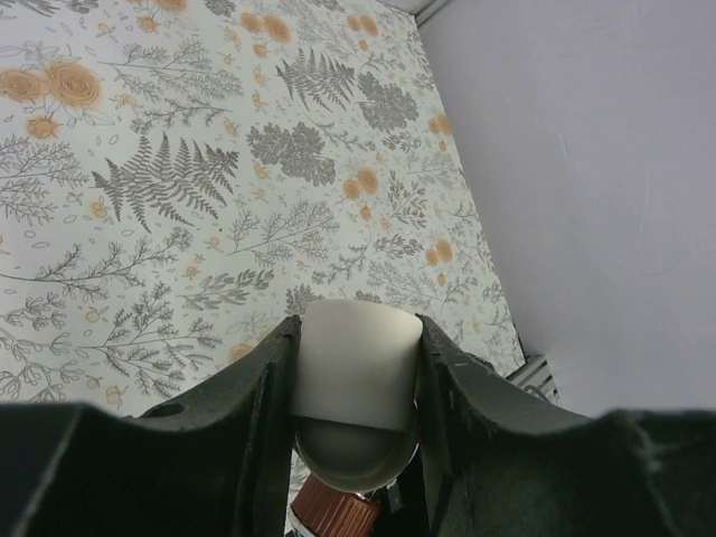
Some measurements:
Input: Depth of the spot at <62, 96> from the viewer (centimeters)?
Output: Approx. 39.1 cm
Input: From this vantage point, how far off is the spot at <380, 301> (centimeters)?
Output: Approx. 59.7 cm
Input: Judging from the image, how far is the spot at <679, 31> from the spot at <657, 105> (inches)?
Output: Approx. 3.9 in
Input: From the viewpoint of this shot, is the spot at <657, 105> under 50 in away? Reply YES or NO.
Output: YES
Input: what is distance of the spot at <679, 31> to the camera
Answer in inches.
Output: Approx. 24.6 in
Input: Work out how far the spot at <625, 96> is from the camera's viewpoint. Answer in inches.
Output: Approx. 26.9 in
